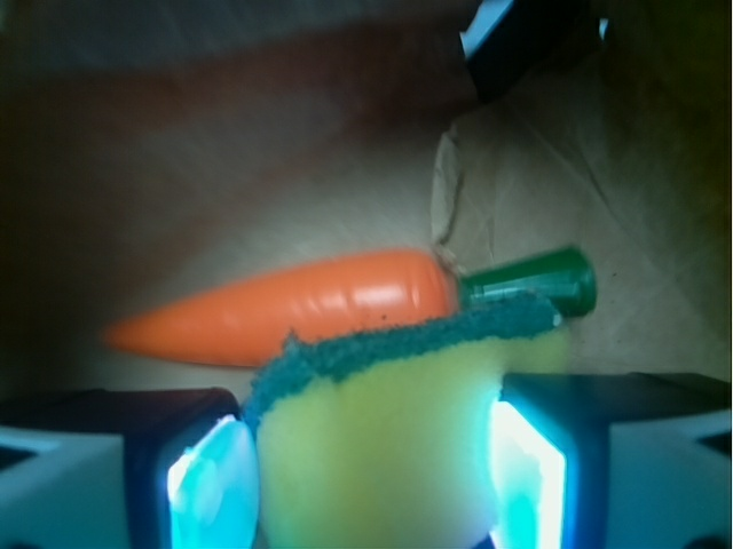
camera depth of point 364,138: 12 centimeters
point 65,340 distance from viewpoint: 11 centimeters
point 377,65 observed depth: 11 centimeters
